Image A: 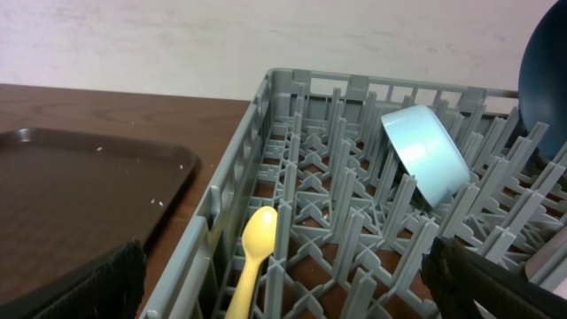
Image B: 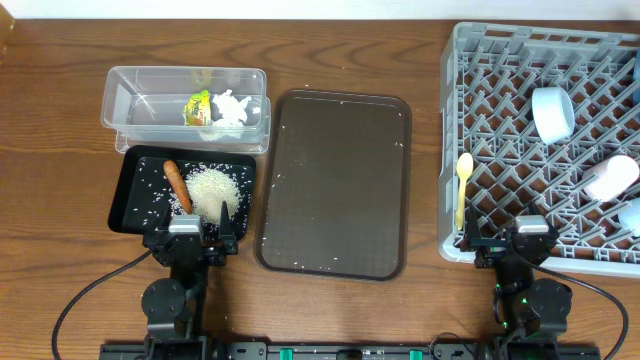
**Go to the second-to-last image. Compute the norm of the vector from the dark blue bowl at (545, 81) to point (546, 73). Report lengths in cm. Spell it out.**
one centimetre

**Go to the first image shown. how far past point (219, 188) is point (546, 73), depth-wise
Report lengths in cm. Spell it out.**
seventeen centimetres

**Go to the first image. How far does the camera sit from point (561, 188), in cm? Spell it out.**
thirty-nine centimetres

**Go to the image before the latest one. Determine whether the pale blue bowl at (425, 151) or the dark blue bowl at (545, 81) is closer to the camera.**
the pale blue bowl

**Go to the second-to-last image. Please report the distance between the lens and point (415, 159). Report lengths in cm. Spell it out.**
twenty-eight centimetres

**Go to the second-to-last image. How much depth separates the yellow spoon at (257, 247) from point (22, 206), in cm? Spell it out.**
seven centimetres

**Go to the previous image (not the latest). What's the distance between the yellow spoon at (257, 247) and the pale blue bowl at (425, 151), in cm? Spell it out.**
nineteen centimetres

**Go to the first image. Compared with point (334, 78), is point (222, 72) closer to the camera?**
no

